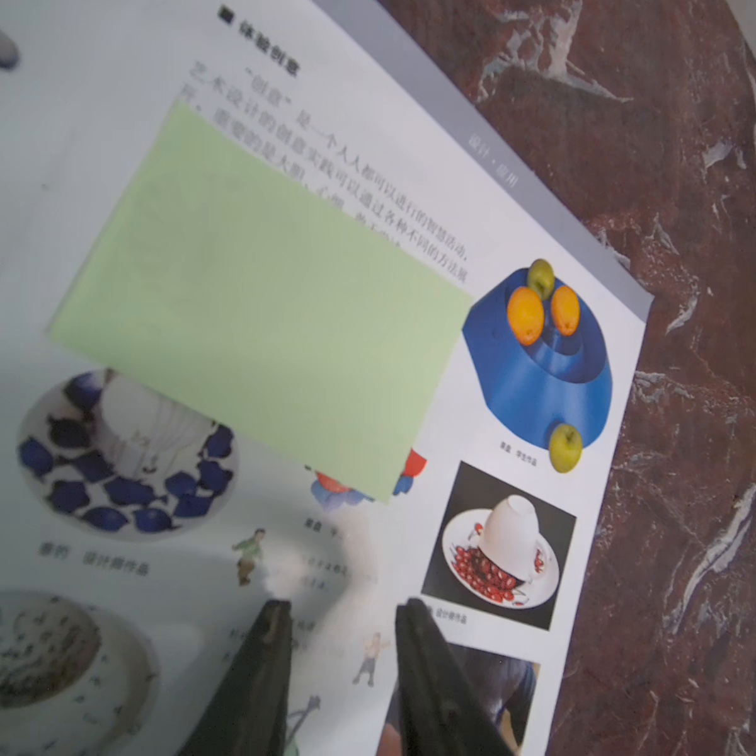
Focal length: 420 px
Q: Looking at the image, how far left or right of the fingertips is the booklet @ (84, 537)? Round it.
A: 5 centimetres to the left or so.
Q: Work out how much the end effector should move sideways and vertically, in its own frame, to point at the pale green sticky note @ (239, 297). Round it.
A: You'd move 2 centimetres to the left and 6 centimetres up.
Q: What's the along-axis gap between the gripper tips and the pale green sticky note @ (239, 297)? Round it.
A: Around 3 centimetres to go.
